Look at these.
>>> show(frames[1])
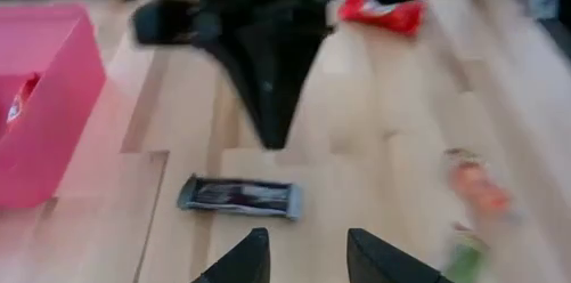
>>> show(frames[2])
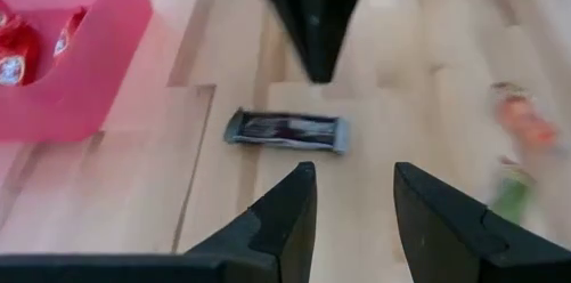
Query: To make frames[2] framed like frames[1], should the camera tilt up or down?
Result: Up.
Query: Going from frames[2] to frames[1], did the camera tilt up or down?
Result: Up.
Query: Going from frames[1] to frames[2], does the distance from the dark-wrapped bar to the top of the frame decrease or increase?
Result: Decrease.
